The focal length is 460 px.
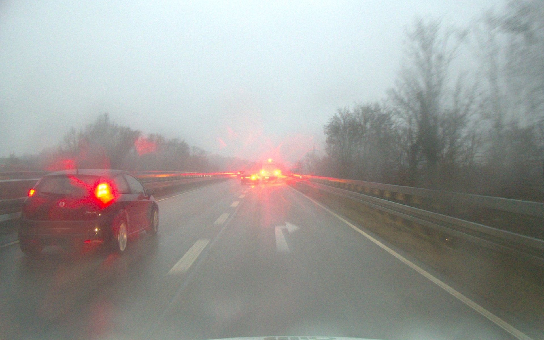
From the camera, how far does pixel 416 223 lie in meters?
11.2

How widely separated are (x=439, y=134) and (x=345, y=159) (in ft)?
70.0

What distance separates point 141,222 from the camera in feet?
30.5

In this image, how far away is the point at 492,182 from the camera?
16209 mm

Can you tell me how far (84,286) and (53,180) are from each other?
1.52m

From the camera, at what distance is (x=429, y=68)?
20313 mm

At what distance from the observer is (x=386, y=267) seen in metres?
7.27

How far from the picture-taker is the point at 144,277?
6.49m

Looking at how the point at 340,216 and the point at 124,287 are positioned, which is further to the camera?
the point at 340,216

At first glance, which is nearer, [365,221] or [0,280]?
[0,280]

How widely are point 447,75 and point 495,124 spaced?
413 cm

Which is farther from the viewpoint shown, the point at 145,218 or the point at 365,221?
the point at 365,221

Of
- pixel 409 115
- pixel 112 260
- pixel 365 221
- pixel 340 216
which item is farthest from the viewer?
pixel 409 115

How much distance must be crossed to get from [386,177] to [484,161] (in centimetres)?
1317

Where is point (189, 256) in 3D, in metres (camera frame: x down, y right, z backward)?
(1.48, -1.50, -7.97)

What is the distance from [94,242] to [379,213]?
10.4 metres

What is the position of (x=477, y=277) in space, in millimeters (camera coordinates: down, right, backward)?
(1479, 2840, -6450)

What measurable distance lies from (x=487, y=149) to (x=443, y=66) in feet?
16.3

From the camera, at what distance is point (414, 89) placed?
20198 millimetres

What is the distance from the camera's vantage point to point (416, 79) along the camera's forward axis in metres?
20.4

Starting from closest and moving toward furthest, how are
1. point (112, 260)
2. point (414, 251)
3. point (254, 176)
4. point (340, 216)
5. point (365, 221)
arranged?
point (112, 260) → point (414, 251) → point (365, 221) → point (340, 216) → point (254, 176)

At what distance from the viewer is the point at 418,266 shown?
7339 millimetres

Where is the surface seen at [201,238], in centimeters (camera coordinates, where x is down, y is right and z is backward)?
(140, -154, -938)
